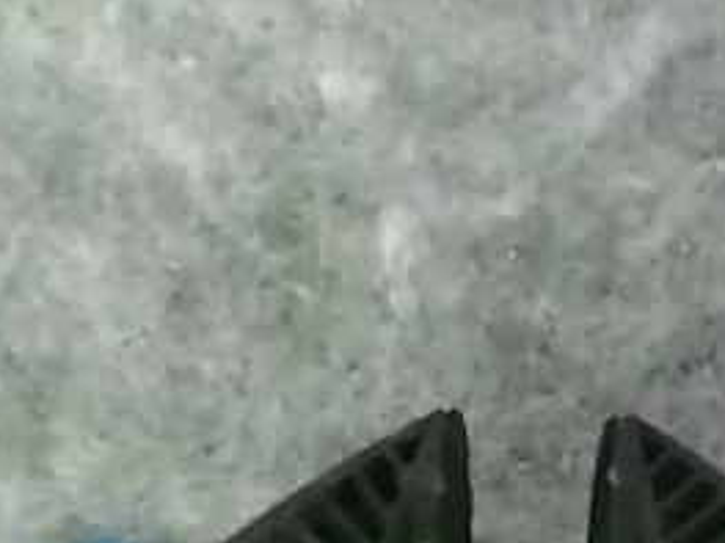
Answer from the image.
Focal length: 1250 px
The surface at column 307, row 186 has a depth from the camera of 13.3 centimetres.
The camera sees the surface at column 572, row 216 at a depth of 13.1 centimetres.
The surface at column 128, row 390 appears at a camera distance of 13.6 centimetres.
